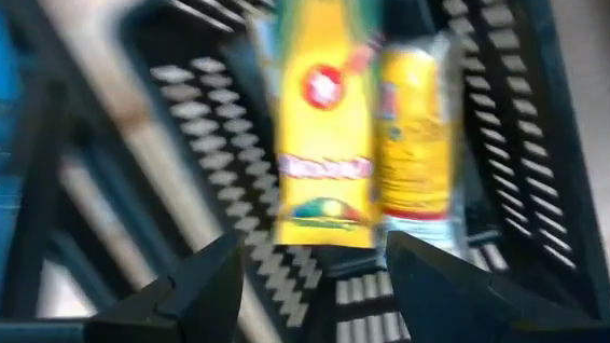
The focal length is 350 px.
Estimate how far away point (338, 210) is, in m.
0.135
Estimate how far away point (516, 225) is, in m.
0.134
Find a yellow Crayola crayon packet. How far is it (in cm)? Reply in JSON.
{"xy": [326, 36], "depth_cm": 11.8}
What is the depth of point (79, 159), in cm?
18.1
